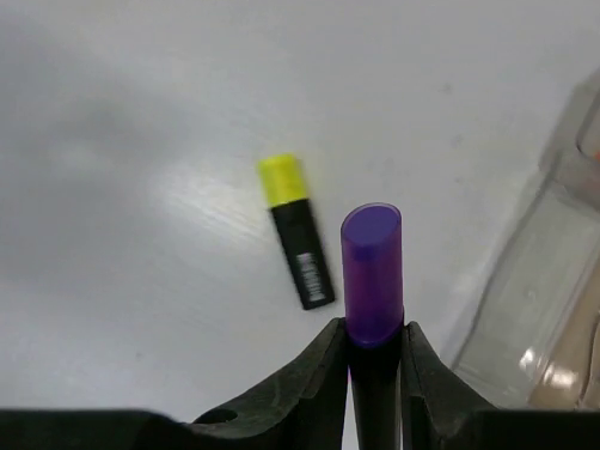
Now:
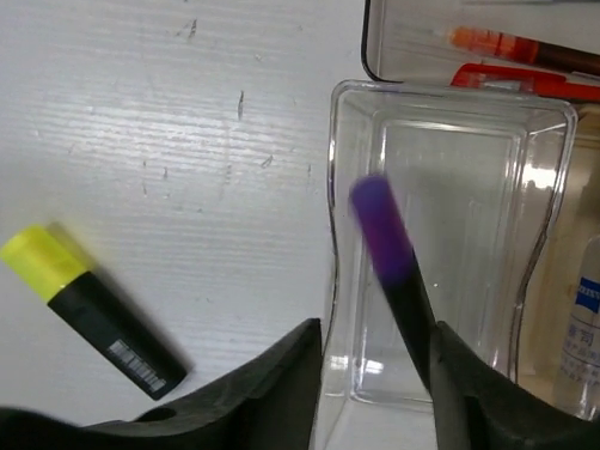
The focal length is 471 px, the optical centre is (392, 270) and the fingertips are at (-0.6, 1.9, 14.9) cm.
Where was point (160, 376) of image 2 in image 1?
[322, 291]
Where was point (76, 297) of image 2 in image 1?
[294, 211]
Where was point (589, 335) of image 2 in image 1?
out of view
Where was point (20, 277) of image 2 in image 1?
[262, 182]
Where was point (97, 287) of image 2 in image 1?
[308, 211]
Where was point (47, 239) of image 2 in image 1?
[291, 165]
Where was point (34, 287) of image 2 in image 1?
[267, 193]
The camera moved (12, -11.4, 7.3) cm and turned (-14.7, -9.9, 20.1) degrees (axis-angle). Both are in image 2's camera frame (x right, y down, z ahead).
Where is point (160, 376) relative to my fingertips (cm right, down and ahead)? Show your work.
Match in image 1: (322, 291)
Lens distortion: small
Without the rotation = (322, 291) rotated by (14.7, 9.9, -20.1) degrees = (392, 180)
Shift in x = 392 − 160 = 232 px
Pixels from centre = 392 − 392 = 0 px
Depth = (focal length × move right − pixels from centre × move ahead) / shift = (471 × 12 − 0 × 7.3) / 232 = (5652 − 0) / 232 = 5652 / 232 = 24.4 cm
Right of the camera ≈ -12.2 cm
Down from the camera ≈ 5.5 cm
From the fingertips = (right, down, depth) − fingertips = (-12.2, 5.5, 24.4) − (-0.6, 1.9, 14.9) = (-11.6, 3.6, 9.5) cm
Between the fingers? no
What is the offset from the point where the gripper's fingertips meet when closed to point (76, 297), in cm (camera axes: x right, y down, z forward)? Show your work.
Match in image 1: (294, 211)
Lens distortion: small
Without the rotation = (294, 211) rotated by (14.7, 9.9, -20.1) degrees = (336, 112)
Shift in x = 336 − 76 = 260 px
Pixels from centre = 336 − 392 = -56 px
Depth = (focal length × move right − pixels from centre × move ahead) / shift = (471 × 12 − (-56) × 7.3) / 260 = (5652 − (-408.8)) / 260 = 6060.8 / 260 = 23.3 cm
Right of the camera ≈ -15.9 cm
Down from the camera ≈ 1.3 cm
From the fingertips = (right, down, depth) − fingertips = (-15.9, 1.3, 23.3) − (-0.6, 1.9, 14.9) = (-15.3, -0.6, 8.4) cm
Between the fingers? no
